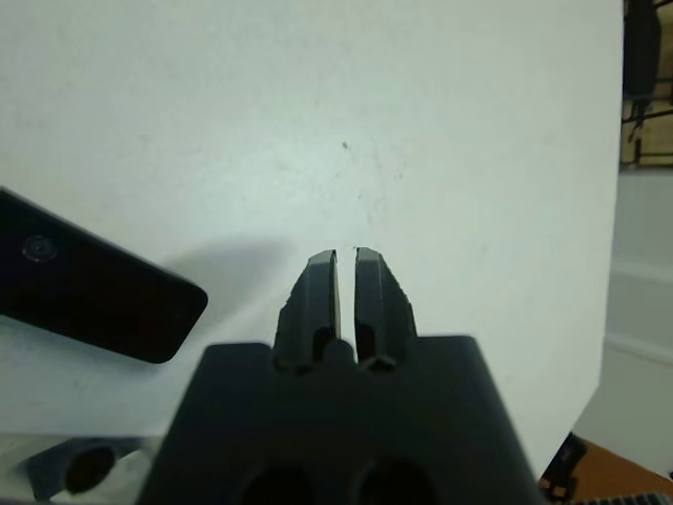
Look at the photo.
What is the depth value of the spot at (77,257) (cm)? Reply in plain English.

It's 9.5cm away.

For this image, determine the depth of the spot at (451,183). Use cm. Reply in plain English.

Roughly 20.0cm.

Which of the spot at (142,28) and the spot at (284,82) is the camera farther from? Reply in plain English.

Probably the spot at (284,82).

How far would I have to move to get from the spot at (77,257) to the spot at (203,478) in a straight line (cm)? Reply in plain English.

About 8.8cm.

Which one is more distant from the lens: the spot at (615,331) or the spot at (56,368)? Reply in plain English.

The more distant is the spot at (615,331).

